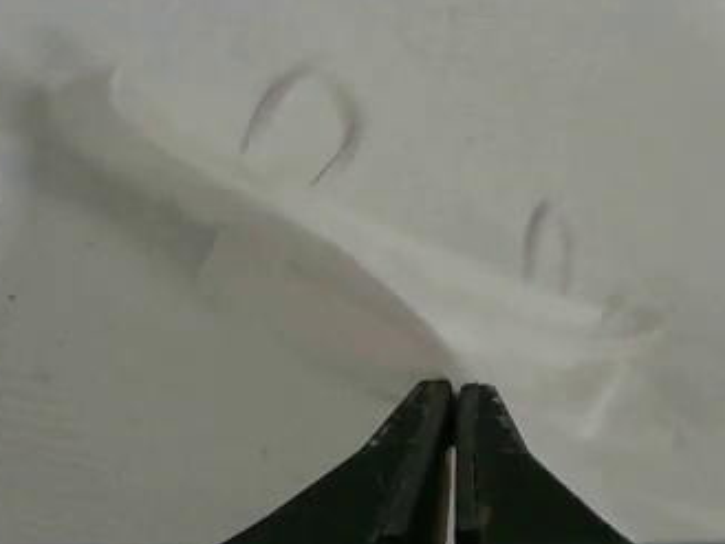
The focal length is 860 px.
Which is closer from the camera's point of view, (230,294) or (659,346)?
(230,294)

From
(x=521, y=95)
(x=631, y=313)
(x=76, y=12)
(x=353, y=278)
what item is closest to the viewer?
(x=76, y=12)

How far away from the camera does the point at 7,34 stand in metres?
0.270

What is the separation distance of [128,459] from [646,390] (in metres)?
0.319

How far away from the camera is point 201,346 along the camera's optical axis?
0.983 feet

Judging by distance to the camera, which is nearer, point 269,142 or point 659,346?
point 269,142

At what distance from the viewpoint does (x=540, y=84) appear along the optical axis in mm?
449

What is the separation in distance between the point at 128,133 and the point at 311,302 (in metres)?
0.089

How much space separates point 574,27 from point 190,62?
0.252 metres

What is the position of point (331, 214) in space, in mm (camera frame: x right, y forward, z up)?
(-11, 344, 22)

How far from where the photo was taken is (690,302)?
53.5 cm

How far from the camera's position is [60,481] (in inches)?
10.35

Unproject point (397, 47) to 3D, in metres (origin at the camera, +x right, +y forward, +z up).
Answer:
(0.016, 0.380, 0.098)

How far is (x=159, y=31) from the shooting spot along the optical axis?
0.996ft

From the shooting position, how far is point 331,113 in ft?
1.149

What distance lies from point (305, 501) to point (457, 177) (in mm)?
314

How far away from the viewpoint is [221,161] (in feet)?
1.028

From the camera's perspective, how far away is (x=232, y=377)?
305 mm

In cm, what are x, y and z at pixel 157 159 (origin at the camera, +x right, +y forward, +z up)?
(-6.6, 29.7, 3.7)

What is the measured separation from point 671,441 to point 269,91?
32.6cm

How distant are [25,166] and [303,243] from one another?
0.102 m

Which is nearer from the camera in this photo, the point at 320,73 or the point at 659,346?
the point at 320,73

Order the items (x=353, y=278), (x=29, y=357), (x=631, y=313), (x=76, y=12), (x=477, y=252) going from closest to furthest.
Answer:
(x=29, y=357) < (x=76, y=12) < (x=353, y=278) < (x=477, y=252) < (x=631, y=313)
